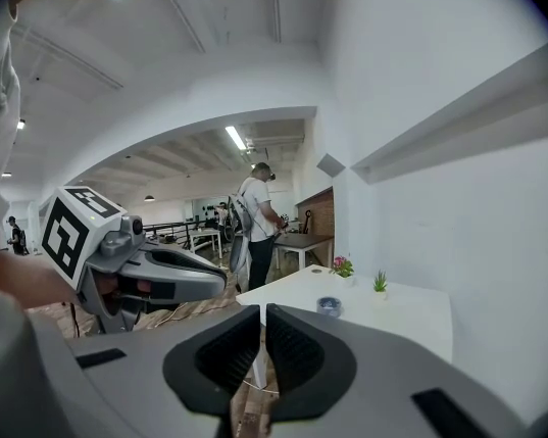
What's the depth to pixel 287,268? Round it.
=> Pixel 287,268 sits 3.0 metres from the camera.
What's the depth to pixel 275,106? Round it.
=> Pixel 275,106 sits 1.3 metres from the camera.
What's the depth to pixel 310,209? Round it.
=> Pixel 310,209 sits 3.7 metres from the camera.
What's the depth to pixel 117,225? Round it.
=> Pixel 117,225 sits 0.1 metres from the camera.
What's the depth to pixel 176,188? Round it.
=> Pixel 176,188 sits 4.8 metres from the camera.
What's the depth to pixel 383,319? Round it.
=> Pixel 383,319 sits 0.4 metres from the camera.
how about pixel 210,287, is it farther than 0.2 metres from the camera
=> no
